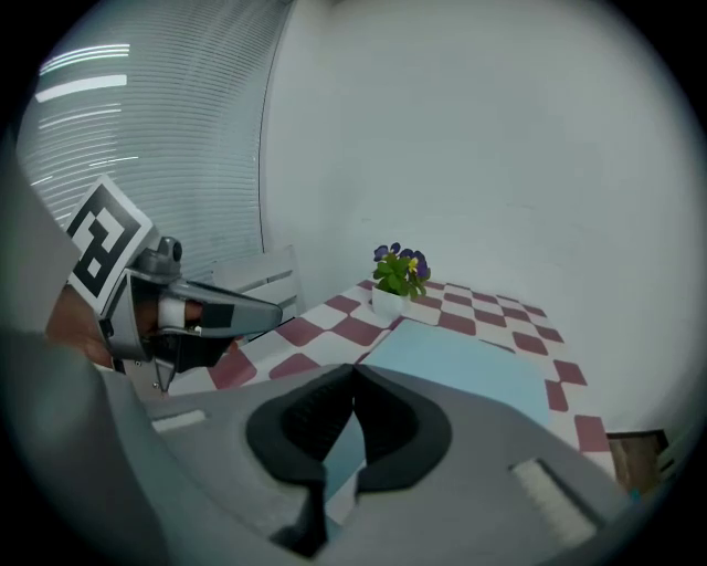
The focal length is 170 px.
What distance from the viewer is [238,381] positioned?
0.185 metres

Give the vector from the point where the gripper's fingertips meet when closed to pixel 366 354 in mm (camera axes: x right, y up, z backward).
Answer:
(24, -60, -150)

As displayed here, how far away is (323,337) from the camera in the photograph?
29.0 cm

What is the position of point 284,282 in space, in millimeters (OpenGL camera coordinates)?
(-319, 6, -716)

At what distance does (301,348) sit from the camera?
26.0cm

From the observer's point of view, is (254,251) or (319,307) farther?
(254,251)

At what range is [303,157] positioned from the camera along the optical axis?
0.641 meters

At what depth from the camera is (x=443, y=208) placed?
1.680 ft

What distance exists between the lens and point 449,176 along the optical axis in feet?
1.534

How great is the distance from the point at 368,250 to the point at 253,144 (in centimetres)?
63.9

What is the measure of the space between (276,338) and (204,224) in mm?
500

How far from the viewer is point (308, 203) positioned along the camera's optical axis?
74.0 centimetres

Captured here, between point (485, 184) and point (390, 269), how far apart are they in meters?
0.479

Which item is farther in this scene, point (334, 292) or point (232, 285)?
point (334, 292)

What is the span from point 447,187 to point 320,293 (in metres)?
0.798

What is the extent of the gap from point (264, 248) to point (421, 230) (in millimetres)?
625

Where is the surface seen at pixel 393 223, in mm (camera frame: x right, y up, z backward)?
(149, 234, -624)

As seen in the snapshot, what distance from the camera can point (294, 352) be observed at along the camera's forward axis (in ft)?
0.827

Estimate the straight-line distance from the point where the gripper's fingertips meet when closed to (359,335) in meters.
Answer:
0.198

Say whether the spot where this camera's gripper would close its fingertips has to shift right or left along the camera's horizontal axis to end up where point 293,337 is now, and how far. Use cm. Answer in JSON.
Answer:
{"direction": "left", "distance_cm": 10.6}

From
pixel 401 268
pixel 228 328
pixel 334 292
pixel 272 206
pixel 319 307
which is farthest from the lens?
pixel 334 292

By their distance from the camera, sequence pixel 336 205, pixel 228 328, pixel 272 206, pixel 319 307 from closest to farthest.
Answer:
1. pixel 228 328
2. pixel 319 307
3. pixel 272 206
4. pixel 336 205

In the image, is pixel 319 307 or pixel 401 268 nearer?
pixel 401 268

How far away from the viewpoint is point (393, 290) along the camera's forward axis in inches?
12.51

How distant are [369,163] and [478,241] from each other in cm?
51.2

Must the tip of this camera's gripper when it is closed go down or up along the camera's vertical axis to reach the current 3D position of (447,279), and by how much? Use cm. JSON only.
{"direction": "up", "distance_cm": 7.0}

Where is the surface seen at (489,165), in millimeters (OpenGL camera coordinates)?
(432, 382, -384)
